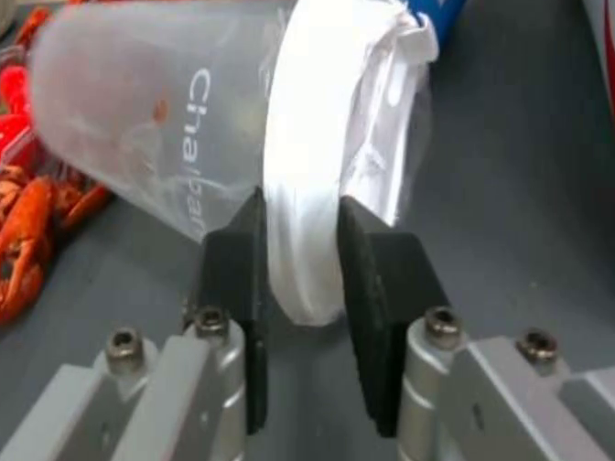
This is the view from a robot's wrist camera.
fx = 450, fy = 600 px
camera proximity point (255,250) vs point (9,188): point (255,250)
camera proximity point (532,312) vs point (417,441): point (417,441)
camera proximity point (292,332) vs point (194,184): point (194,184)
